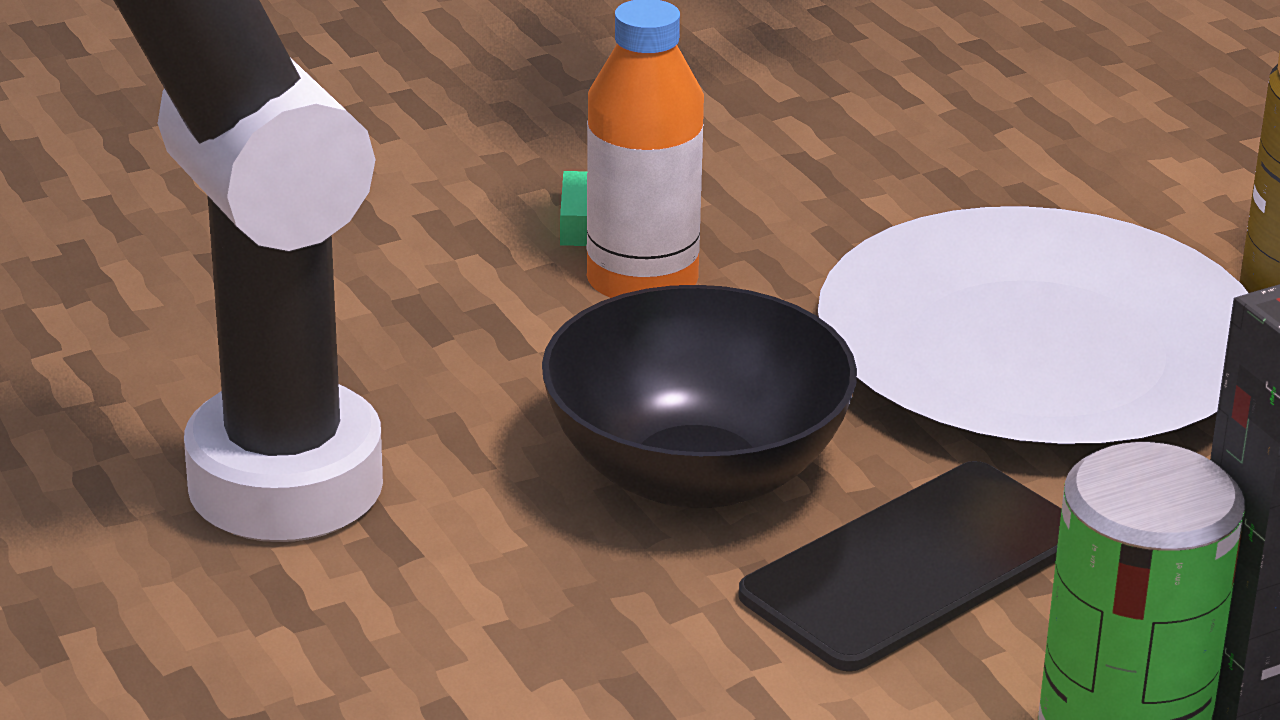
What is the distance between the camera and the plate at (1035, 323)? Measure in metres.
1.41

which one is more distant the spot at pixel (813, 33) or the bottle at (644, 157)
spot at pixel (813, 33)

For the log: distance between the bottle at (644, 157) and the bowl at (698, 391)? Measure in metres.
0.12

